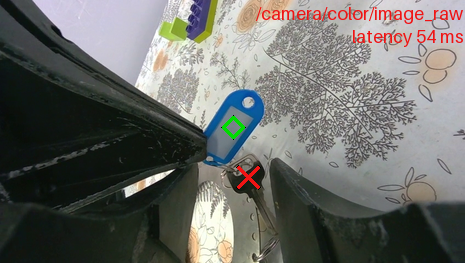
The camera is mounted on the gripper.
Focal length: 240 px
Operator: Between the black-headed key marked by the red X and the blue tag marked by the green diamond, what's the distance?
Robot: approx. 55 mm
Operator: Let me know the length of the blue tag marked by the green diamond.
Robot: approx. 48 mm
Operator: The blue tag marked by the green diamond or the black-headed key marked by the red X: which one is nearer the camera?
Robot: the blue tag
